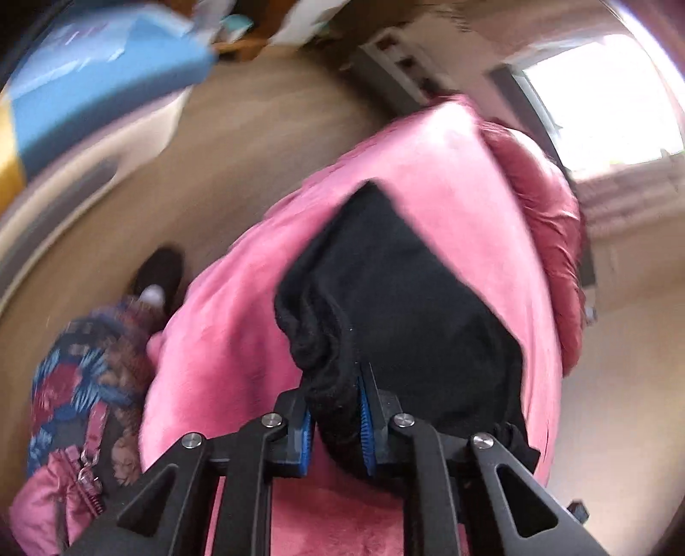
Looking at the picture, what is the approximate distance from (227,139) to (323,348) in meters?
0.856

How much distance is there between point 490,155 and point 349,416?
3.719 feet

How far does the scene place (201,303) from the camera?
0.161m

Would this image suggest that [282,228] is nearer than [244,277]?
No

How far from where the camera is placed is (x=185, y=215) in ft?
1.912

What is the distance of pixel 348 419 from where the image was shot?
0.310 ft

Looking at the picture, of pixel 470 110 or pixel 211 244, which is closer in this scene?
pixel 211 244

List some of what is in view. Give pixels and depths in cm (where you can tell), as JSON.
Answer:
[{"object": "patterned bag", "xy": [81, 398]}, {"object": "shoe", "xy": [159, 274], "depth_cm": 47.5}, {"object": "pants", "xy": [407, 308], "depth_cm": 21.3}]

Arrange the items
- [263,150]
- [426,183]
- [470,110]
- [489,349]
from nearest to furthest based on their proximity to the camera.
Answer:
[489,349], [426,183], [263,150], [470,110]

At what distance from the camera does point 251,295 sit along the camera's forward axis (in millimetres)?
167

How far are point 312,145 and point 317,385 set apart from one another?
1036 mm

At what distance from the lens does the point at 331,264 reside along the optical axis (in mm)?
187

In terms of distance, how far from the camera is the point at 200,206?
61.1cm

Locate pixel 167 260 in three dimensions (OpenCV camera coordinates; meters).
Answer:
(-0.384, -0.086, 0.506)

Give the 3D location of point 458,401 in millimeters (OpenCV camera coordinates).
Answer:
(126, 106, 236)

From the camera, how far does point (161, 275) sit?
47.7 cm

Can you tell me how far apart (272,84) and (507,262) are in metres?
1.134

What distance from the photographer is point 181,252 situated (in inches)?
22.25
